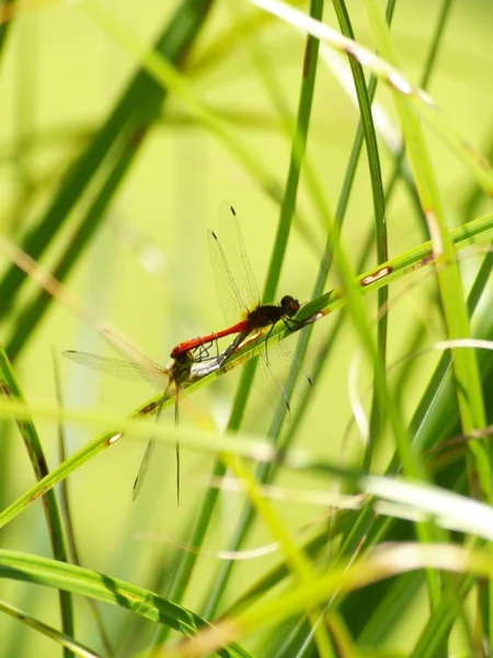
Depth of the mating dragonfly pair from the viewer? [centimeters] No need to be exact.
I'd estimate 32 centimetres.
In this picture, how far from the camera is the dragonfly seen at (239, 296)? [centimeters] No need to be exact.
About 33 centimetres from the camera.
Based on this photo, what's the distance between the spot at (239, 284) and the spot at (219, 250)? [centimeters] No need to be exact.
roughly 1 centimetre
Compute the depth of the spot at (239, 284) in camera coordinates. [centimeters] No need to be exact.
About 33 centimetres from the camera.
